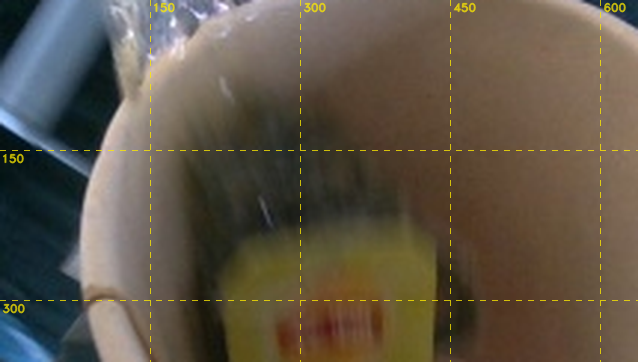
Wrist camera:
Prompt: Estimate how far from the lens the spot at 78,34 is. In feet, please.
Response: 6.1 feet

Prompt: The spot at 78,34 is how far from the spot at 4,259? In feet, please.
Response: 2.2 feet

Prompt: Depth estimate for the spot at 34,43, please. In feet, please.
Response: 6.1 feet

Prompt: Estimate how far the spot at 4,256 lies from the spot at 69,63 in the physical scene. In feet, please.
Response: 1.9 feet

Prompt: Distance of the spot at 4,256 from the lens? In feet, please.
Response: 6.0 feet

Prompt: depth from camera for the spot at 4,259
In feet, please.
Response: 6.0 feet

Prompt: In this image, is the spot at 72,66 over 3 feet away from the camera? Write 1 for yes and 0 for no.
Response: 1

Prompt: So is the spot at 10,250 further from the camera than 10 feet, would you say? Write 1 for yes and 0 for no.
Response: 0

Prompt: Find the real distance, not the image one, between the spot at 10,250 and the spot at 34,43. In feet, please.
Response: 1.9 feet

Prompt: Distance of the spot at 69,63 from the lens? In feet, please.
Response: 6.2 feet

